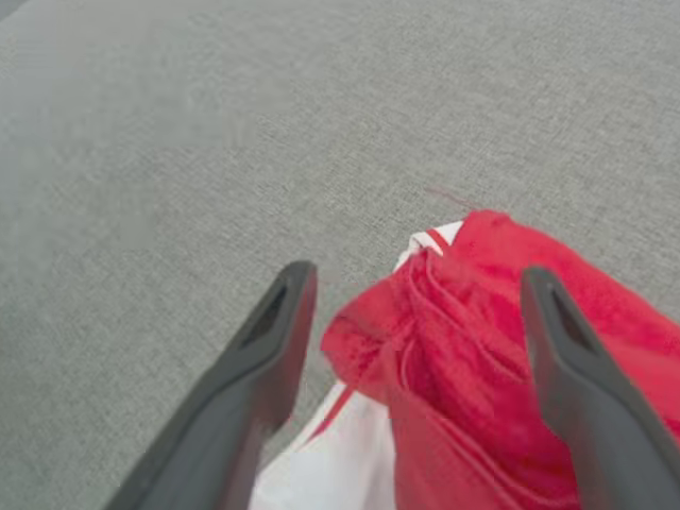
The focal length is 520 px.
### How far is the surface at [242, 384] located from the surface at [179, 198]?
[1] 28.4cm [2] 18.6cm
[2] 18.6cm

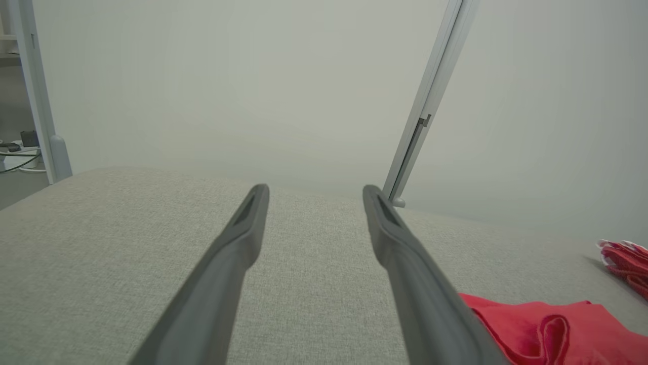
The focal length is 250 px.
### How far is the surface at [401, 59] located from the surface at [131, 270]?
[1] 43.7cm [2] 19.4cm [3] 65.7cm [4] 29.1cm
[3] 65.7cm

